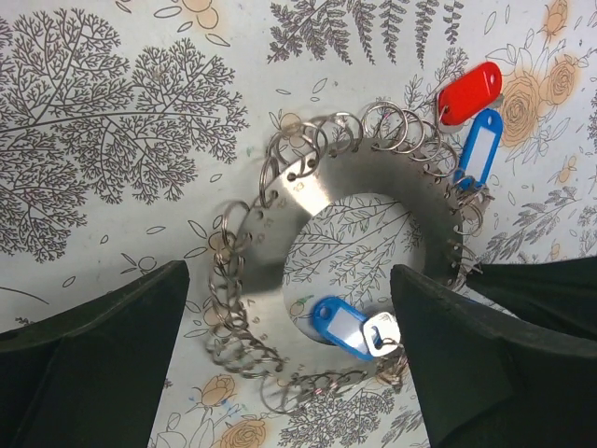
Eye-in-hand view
Which half of the photo, right or left, would you crop off to keep the red key seen at column 469, row 91?
(a) left
(b) right

a

If the arm jogs its gripper a bit to the left in the camera image, does that move it toward or away from the red key seen at column 469, row 91?
(a) toward
(b) away from

b

Which way must the camera pan, left or right, for the blue key seen at column 478, row 149 to leave the frame without ever passing the middle?
(a) right
(b) left

b

If the image were mirrored left to right before planning, on which side, left or right, would the blue key seen at column 478, row 149 appear?
(a) left
(b) right

a

